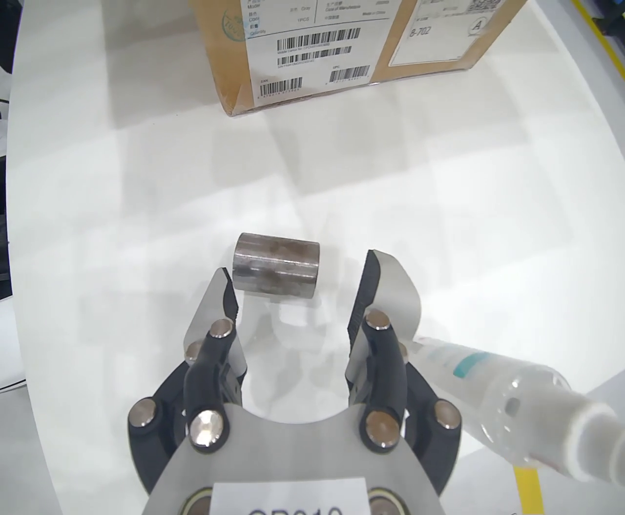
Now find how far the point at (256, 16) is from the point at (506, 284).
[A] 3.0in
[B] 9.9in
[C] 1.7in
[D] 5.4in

B

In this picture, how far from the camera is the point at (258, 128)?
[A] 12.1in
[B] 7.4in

B

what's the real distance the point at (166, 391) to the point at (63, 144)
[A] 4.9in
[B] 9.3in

B

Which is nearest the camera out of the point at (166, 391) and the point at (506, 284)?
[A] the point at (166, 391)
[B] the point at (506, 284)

A

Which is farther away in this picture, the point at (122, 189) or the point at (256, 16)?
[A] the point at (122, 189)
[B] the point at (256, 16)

A

